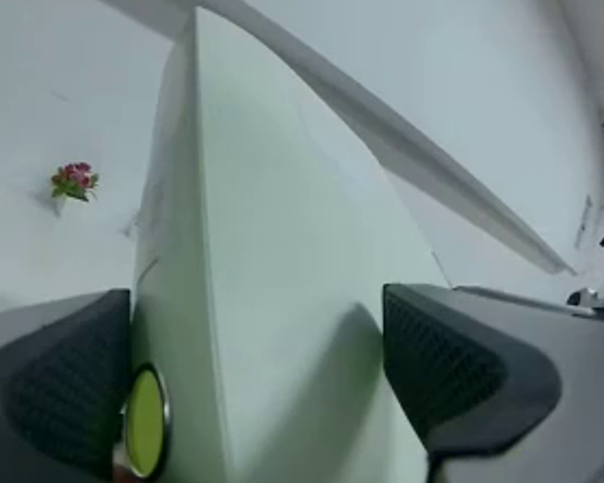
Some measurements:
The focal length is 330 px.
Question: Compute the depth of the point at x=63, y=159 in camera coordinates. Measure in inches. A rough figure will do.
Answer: about 29 inches

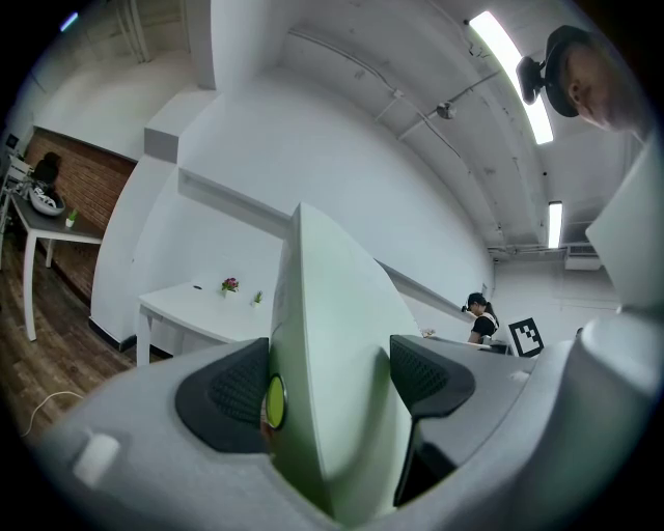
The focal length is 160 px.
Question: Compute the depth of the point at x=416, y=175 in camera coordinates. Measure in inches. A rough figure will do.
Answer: about 69 inches

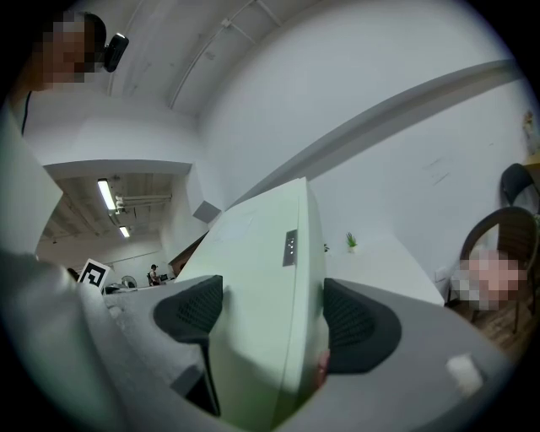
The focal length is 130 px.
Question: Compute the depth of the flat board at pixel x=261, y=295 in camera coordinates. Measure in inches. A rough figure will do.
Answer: about 3 inches

